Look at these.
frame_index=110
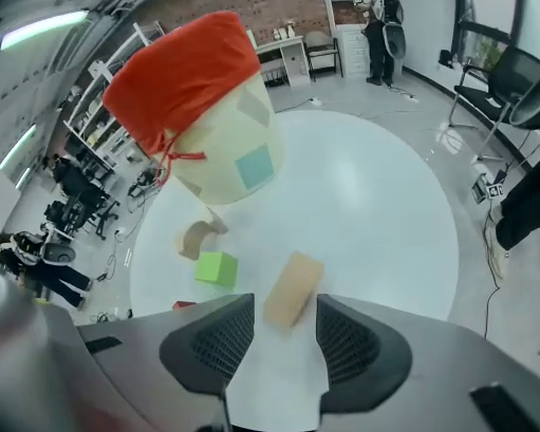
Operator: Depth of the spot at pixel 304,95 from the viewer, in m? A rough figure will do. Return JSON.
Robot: {"value_m": 1.7}
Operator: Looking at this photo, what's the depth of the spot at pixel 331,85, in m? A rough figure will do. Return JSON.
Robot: {"value_m": 1.7}
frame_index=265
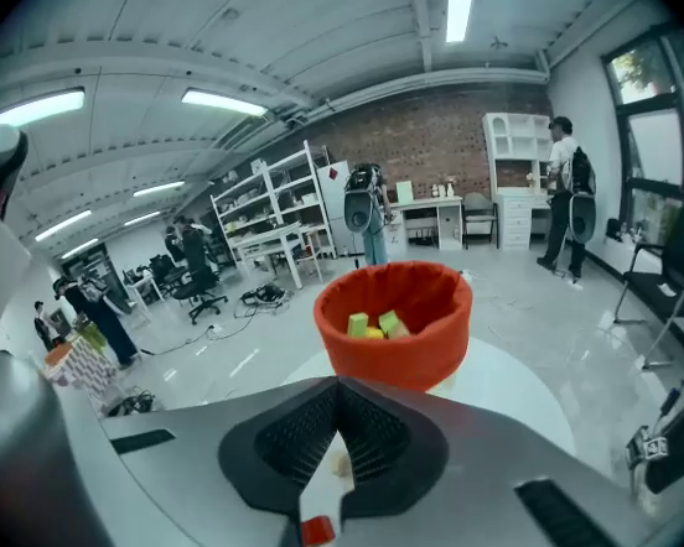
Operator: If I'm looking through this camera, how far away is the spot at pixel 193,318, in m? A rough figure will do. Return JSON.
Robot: {"value_m": 2.1}
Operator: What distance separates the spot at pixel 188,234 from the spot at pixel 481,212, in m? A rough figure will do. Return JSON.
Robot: {"value_m": 4.2}
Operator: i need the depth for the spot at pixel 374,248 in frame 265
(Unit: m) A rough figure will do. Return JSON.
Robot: {"value_m": 2.3}
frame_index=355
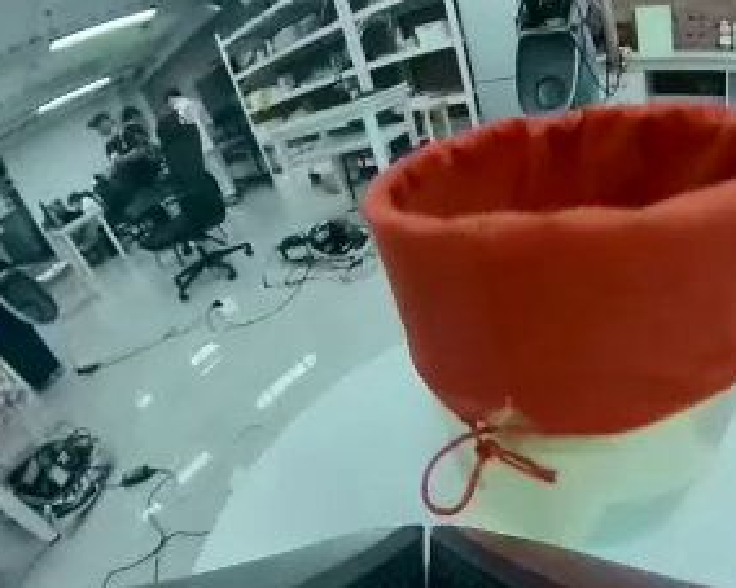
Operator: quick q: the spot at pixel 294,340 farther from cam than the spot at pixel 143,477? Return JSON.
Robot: {"value": true}
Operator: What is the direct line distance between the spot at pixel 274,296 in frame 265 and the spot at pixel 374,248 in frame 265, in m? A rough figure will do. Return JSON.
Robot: {"value_m": 1.3}
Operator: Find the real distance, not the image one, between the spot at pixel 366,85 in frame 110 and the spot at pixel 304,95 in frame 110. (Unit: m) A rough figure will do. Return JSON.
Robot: {"value_m": 0.9}
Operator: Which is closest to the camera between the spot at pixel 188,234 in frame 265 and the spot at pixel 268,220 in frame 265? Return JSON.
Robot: {"value": "spot at pixel 188,234 in frame 265"}
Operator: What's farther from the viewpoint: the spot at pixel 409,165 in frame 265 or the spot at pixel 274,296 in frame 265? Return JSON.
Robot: {"value": "spot at pixel 409,165 in frame 265"}
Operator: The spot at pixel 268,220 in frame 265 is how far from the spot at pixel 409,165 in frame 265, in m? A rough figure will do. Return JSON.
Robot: {"value_m": 2.7}
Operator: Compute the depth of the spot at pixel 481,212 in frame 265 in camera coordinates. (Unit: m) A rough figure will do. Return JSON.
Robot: {"value_m": 2.3}
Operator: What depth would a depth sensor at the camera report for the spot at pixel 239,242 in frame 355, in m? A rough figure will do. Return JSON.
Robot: {"value_m": 3.3}
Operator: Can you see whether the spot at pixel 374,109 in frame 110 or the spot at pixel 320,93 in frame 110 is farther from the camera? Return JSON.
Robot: {"value": "spot at pixel 320,93 in frame 110"}
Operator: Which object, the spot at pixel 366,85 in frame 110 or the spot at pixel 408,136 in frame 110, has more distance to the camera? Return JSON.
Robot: {"value": "spot at pixel 366,85 in frame 110"}
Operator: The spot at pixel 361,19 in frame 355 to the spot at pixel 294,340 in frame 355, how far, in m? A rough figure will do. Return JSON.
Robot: {"value_m": 2.6}
